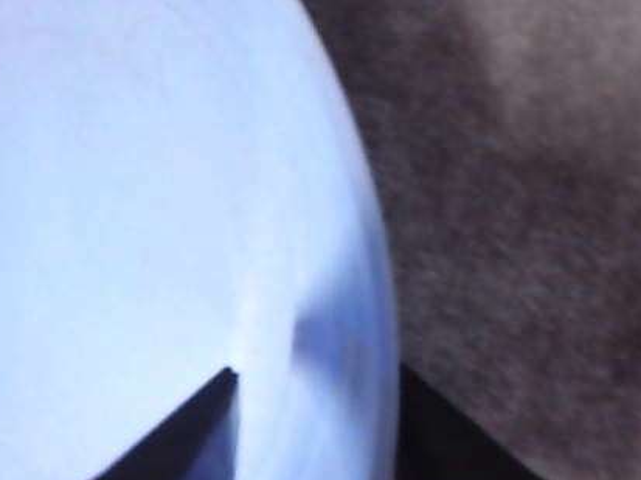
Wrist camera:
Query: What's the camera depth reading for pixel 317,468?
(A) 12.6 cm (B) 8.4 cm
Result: (A) 12.6 cm
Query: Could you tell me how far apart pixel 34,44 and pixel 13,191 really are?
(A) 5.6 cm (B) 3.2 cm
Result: (B) 3.2 cm
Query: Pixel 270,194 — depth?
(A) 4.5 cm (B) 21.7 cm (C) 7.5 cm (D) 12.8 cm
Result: (D) 12.8 cm
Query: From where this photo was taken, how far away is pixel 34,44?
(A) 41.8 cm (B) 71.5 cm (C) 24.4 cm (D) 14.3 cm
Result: (D) 14.3 cm
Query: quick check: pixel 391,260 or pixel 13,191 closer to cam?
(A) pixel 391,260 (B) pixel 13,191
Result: (A) pixel 391,260
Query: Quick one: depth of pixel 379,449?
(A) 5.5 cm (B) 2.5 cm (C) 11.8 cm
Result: (C) 11.8 cm
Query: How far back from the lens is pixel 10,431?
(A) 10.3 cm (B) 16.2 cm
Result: (B) 16.2 cm
